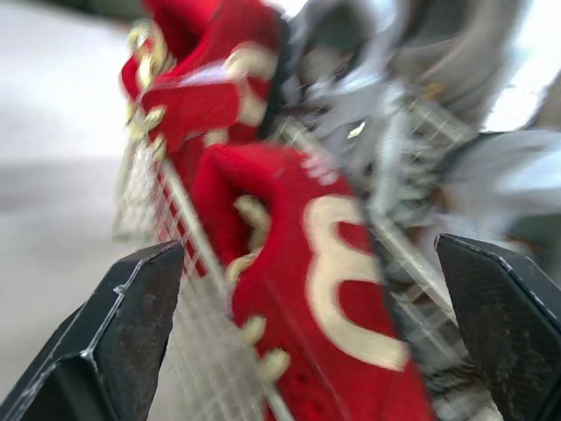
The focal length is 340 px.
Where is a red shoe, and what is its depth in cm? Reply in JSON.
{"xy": [308, 303], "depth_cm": 10.3}
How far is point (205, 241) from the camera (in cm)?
14.1
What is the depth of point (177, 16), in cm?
13.8
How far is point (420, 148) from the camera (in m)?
0.199
